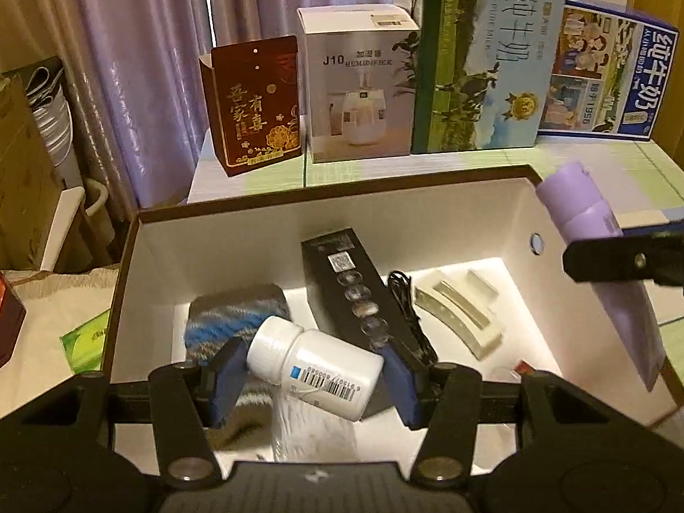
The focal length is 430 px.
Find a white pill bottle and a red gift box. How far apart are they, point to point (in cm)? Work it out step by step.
White pill bottle: at (319, 364), depth: about 14.0 cm
Red gift box: at (259, 104), depth: about 49.5 cm
Offset across the image: about 22.1 cm
Depth offset = 49.5 - 14.0 = 35.5 cm
Distance = sqrt(offset across the image^2 + depth offset^2) = sqrt(22.1^2 + 35.5^2) = 41.8 cm
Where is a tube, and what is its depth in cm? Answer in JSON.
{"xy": [584, 213], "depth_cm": 16.2}
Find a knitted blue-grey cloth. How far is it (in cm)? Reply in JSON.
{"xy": [236, 318], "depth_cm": 34.1}
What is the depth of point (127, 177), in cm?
153.7
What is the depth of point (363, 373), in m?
0.14
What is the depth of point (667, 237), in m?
0.12
